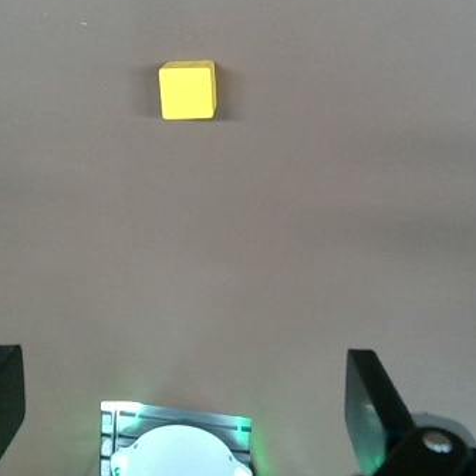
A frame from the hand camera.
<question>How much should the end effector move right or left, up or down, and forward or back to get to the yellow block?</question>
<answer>left 0.9 inches, up 3.7 inches and forward 14.7 inches</answer>
